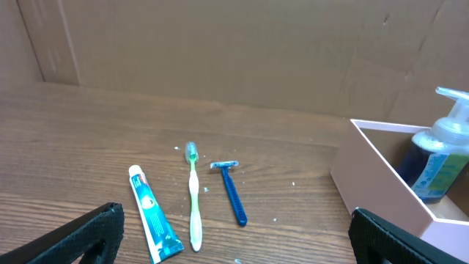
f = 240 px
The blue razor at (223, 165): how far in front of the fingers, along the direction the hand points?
It's 241 mm.
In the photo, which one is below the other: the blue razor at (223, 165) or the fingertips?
The fingertips appear below the blue razor at (223, 165) in the photo.
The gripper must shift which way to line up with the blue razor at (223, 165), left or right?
left
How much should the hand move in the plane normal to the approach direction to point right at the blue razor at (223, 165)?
Move the gripper 17 mm left and 137 mm down.
